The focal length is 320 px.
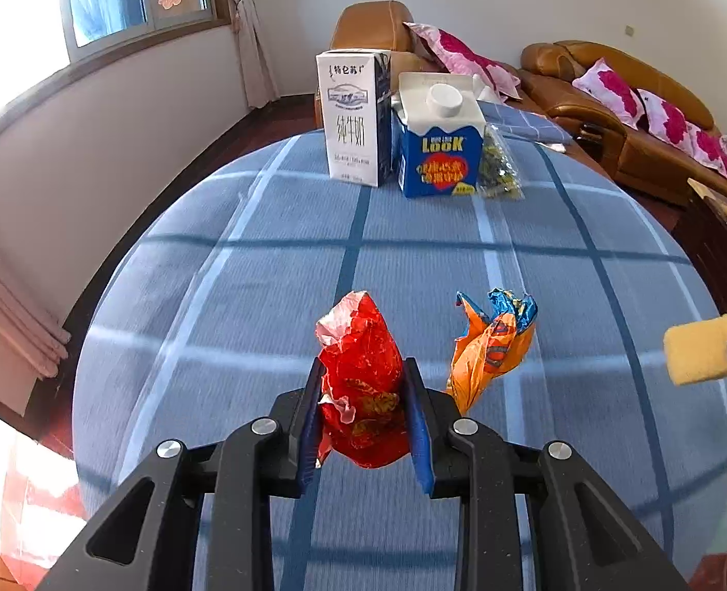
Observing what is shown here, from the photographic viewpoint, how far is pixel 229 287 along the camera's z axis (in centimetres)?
21.8

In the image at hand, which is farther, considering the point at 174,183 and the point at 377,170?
the point at 174,183

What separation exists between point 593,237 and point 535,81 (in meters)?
1.933

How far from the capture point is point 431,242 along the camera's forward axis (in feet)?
0.789

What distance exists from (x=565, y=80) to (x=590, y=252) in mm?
2077

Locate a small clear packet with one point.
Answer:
(500, 168)

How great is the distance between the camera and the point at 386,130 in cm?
25.6

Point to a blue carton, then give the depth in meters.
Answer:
(441,150), 0.248 meters

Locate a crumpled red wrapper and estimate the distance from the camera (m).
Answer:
(363, 383), 0.091 m

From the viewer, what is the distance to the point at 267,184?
0.978 ft

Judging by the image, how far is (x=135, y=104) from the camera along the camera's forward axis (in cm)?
99.4

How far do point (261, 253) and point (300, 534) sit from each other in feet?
0.644

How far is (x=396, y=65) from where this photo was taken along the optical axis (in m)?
0.835

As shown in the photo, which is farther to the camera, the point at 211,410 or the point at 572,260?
the point at 572,260

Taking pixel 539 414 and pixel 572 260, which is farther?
pixel 572 260

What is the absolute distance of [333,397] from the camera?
89 millimetres

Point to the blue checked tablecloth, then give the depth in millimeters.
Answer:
(260,269), 229 millimeters

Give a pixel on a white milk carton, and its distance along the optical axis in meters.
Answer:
(356, 117), 0.244 meters

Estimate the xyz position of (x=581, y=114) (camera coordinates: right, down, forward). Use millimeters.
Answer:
(1120, -921, 1144)

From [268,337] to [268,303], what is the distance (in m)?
0.027

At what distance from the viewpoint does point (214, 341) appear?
0.189 meters

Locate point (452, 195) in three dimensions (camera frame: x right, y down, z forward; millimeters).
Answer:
(83, -93, 281)
